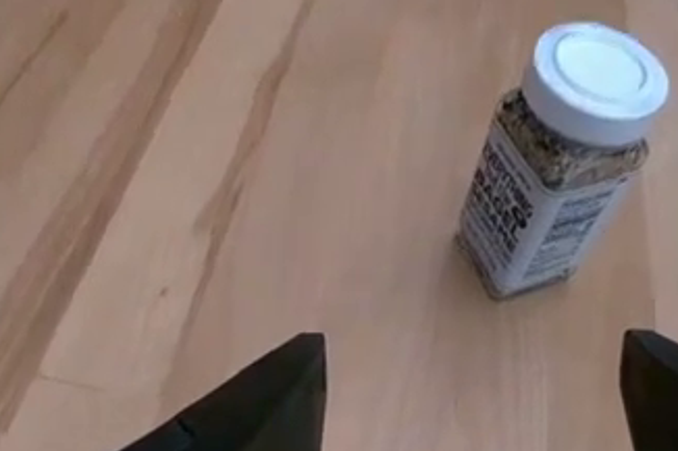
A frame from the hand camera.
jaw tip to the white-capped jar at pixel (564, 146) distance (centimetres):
12.6
